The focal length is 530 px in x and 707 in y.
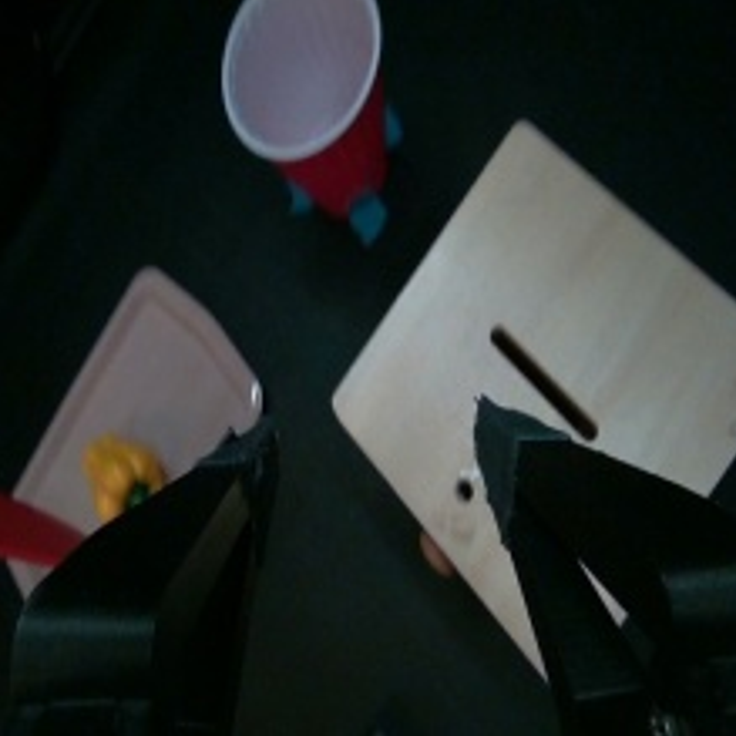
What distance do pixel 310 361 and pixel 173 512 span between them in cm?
30.5

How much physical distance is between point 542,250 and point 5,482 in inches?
18.06

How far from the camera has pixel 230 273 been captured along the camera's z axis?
0.429 meters

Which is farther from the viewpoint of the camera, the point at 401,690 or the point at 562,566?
the point at 401,690

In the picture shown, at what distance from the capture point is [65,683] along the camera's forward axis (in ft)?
0.225

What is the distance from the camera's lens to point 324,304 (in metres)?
0.403

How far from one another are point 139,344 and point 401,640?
27.5cm

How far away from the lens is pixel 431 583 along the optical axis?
0.350m

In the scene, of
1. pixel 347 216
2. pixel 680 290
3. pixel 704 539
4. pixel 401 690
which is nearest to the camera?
pixel 704 539

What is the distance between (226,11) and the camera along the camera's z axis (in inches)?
18.85

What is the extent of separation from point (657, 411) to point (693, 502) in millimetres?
160

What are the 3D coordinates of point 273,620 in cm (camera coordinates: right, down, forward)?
(-6.7, 13.4, 37.1)

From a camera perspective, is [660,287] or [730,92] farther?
[730,92]

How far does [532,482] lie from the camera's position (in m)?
0.112

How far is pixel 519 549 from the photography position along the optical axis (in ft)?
0.401

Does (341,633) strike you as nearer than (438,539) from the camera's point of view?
No

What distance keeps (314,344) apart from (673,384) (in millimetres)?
242

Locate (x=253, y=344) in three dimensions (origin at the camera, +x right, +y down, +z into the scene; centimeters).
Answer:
(-9.0, -1.4, 41.2)

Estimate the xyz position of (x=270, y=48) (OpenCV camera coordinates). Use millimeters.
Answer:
(-65, -159, 348)

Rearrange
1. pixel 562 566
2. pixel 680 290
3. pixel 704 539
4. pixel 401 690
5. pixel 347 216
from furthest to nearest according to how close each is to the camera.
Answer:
pixel 347 216, pixel 401 690, pixel 680 290, pixel 562 566, pixel 704 539

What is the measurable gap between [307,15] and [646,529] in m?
0.335

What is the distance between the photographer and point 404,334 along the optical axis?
0.272 m

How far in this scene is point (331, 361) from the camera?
0.394 metres
